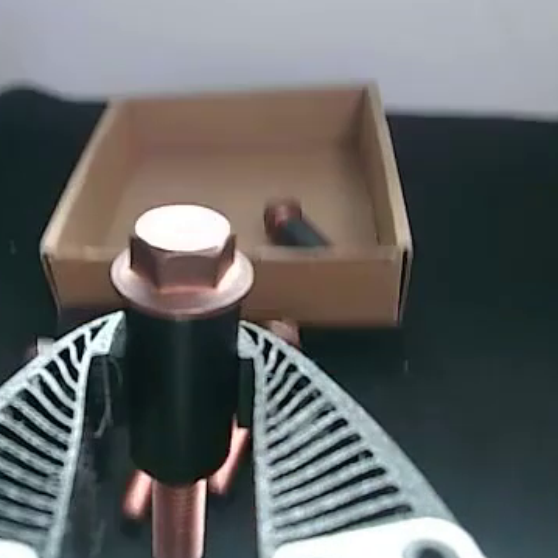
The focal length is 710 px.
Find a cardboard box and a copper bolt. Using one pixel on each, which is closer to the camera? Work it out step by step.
Cardboard box: at (223, 151), depth ~ 43.5 cm
Copper bolt: at (177, 509), depth ~ 13.3 cm
Depths: 13.3 < 43.5
Closer: copper bolt
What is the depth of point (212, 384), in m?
0.12
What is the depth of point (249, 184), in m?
0.42
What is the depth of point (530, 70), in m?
0.42
